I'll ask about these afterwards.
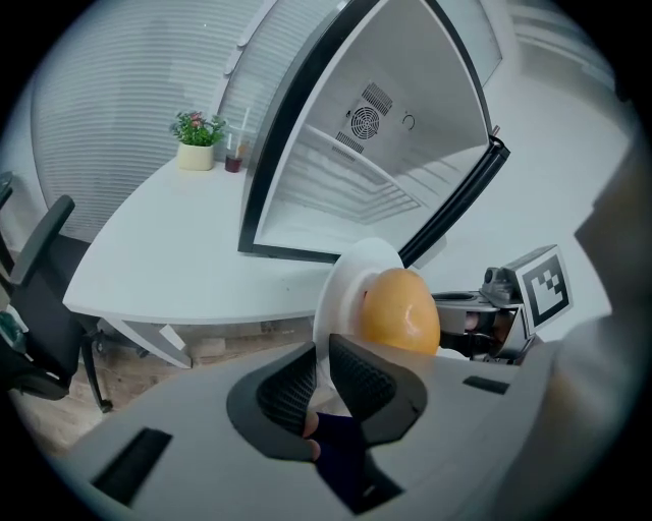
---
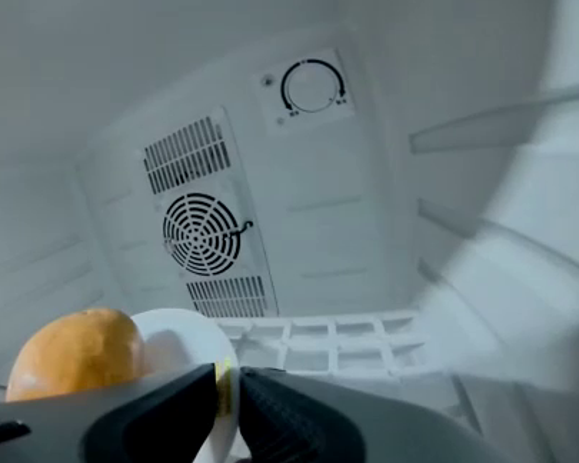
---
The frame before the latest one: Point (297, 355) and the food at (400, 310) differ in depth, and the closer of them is point (297, 355).
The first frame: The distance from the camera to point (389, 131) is 13.0 inches.
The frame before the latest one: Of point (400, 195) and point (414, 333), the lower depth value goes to point (414, 333).
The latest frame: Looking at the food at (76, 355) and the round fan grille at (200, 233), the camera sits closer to the food.
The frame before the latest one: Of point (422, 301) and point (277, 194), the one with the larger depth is point (277, 194).
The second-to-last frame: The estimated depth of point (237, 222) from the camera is 12.0 inches.
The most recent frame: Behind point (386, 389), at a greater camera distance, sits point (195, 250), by 3.1 inches.
